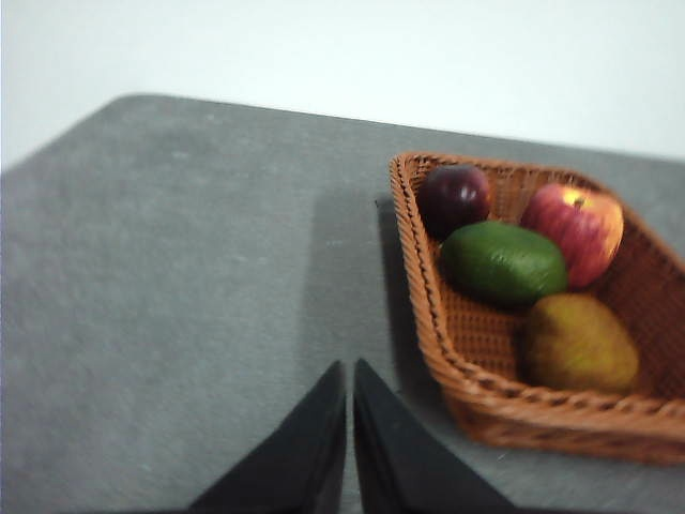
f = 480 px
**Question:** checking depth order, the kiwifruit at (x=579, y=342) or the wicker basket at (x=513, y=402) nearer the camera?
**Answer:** That's the wicker basket.

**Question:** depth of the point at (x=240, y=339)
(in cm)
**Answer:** 29.2 cm from the camera.

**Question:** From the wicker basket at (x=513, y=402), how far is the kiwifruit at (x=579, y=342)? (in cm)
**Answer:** Just about 7.7 cm.

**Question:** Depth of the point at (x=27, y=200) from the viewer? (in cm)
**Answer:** Somewhere near 38.8 cm.

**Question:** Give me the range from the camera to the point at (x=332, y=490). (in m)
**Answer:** Its depth is about 0.098 m.

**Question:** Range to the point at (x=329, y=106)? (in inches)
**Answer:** 26.9 in from the camera.

